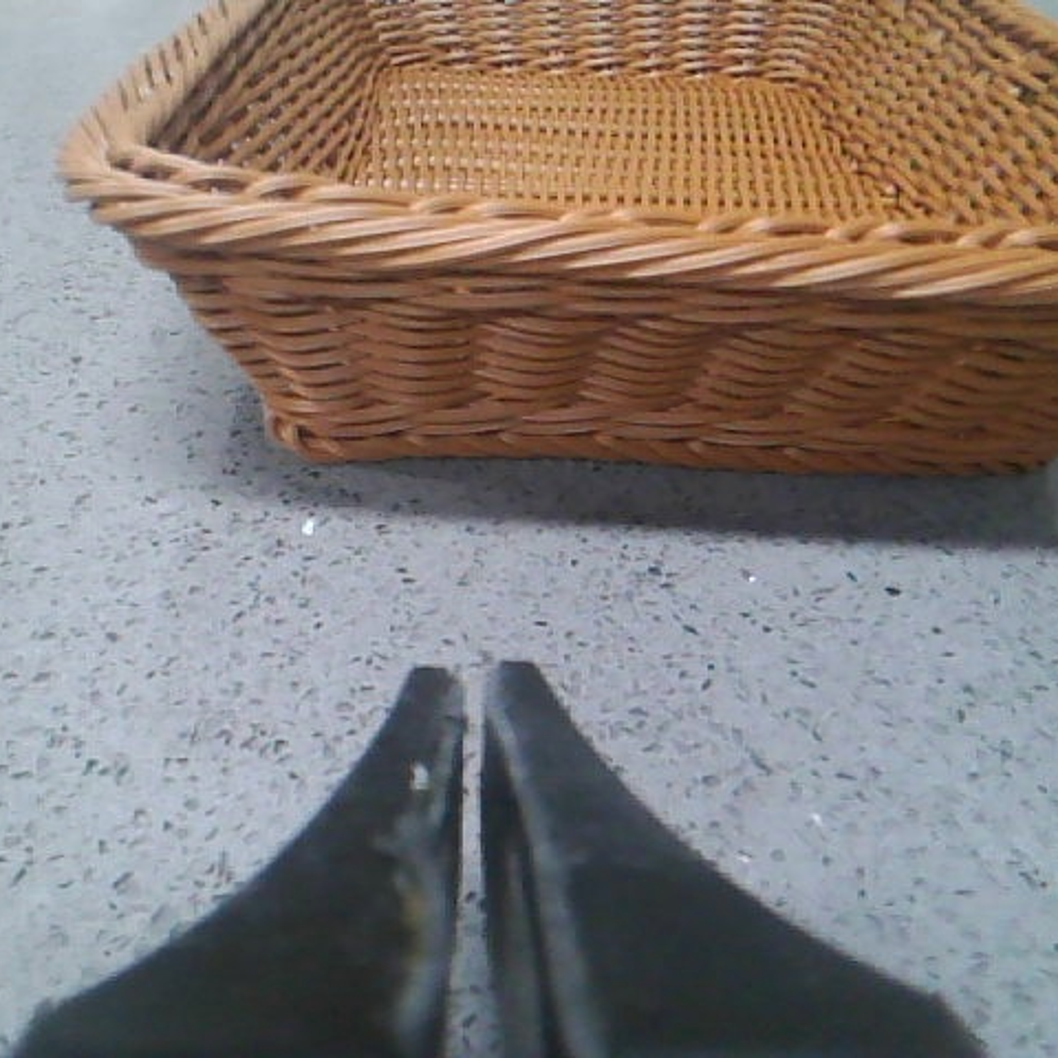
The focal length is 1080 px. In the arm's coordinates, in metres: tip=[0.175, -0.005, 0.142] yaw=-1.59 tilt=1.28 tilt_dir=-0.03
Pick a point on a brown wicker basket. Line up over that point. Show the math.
Brown wicker basket: at (646, 289)
Where the gripper would land: (438, 998)
Offset right in the picture ≈ 0.029 m
Offset up in the picture ≈ 0.095 m
Picture right, in the arm's axes = (cos(yaw), sin(yaw)) = (cos(-1.59), sin(-1.59)) = (-0.019, -1.000)
Picture up, in the arm's axes = (-sin(yaw), cos(yaw)) = (1.000, -0.019)
Move = offset right × picture right + offset up × picture up = 0.029 × (-0.019, -1.000) + 0.095 × (1.000, -0.019) = (0.094, -0.031) m
New position = tip + move = (0.175, -0.005) + (0.094, -0.031) = (0.269, -0.036) m
Distance to move = √(0.094² + (-0.031)²) = 0.099 m
Lined up to begin with (within 0.02 m)? 0.099 ≥ 0.02, so no
